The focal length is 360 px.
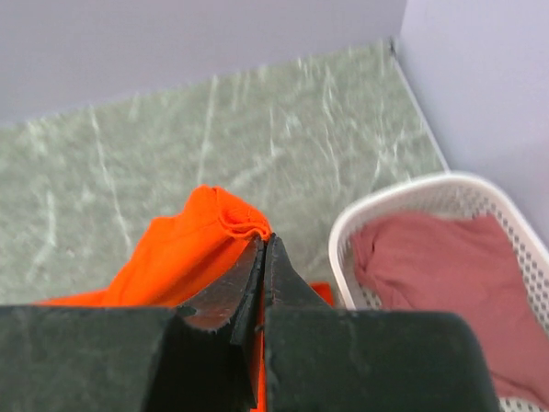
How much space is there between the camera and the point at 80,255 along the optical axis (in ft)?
1.841

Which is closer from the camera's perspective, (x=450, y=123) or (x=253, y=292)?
(x=253, y=292)

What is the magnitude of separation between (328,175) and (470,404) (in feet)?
1.820

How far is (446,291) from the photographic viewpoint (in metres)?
0.435

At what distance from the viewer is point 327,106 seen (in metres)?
0.629

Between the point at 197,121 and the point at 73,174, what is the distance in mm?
231

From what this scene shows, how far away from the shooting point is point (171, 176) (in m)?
0.602

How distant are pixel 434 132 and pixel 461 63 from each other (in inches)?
5.37

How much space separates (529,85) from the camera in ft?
1.298

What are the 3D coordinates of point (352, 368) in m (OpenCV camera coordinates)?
(0.007, 0.014, 0.031)

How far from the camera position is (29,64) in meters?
0.590

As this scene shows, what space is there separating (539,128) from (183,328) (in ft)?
1.575

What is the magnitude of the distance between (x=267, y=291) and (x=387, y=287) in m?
0.383

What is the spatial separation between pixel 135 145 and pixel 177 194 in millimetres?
131

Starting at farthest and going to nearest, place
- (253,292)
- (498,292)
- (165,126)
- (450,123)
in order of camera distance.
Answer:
(165,126)
(450,123)
(498,292)
(253,292)

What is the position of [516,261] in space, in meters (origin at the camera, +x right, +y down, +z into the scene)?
(0.300, 0.069, 0.442)

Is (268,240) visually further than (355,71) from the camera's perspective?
No

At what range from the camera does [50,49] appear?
572 mm

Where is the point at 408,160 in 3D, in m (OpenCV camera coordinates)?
(0.214, -0.073, 0.572)

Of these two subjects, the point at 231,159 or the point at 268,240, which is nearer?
the point at 268,240

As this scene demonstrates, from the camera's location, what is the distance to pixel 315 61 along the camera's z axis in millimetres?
674

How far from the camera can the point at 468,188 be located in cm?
46.6

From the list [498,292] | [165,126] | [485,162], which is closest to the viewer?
[498,292]
